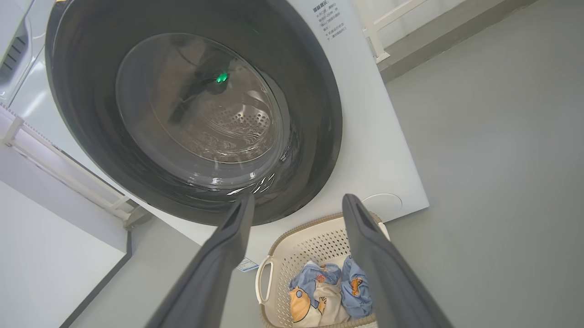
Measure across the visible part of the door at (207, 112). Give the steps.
Actual size ~ 45.6 cm
Opposite edges: (60, 112), (341, 112)
Size in the image = 341 - 60 = 281 px
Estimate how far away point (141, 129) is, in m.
0.43
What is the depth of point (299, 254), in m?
0.60
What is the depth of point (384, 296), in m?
0.07
